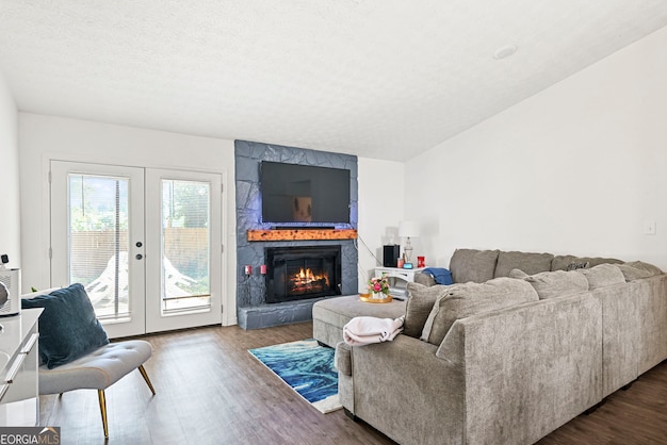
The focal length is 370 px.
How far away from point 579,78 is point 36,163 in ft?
19.0

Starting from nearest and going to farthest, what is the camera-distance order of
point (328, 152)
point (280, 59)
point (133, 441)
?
point (133, 441), point (280, 59), point (328, 152)

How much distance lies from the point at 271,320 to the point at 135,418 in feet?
7.50

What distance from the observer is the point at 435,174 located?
19.0ft

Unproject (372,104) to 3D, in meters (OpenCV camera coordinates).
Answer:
(0.45, -1.37, 4.30)

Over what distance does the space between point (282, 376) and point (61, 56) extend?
121 inches

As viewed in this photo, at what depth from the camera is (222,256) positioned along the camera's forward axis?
4696 mm

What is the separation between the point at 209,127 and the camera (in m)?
4.33

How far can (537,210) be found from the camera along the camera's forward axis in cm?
446

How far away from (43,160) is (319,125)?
2.96 metres

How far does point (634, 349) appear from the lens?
2.84 m

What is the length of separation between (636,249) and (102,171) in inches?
219

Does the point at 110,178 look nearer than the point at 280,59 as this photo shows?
No

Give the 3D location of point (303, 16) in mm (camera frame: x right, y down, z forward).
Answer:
(-225, -1536, 2746)

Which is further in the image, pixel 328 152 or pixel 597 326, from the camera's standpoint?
pixel 328 152

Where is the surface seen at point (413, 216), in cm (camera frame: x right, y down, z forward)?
(135, -10, 619)

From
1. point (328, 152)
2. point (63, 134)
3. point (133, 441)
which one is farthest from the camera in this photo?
point (328, 152)

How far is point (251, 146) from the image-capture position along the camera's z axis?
16.1 feet

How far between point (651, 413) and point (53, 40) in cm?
492

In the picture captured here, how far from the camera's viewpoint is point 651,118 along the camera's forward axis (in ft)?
11.7

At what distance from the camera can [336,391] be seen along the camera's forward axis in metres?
2.78

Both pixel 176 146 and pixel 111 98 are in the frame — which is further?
pixel 176 146

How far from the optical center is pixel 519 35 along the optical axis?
330cm
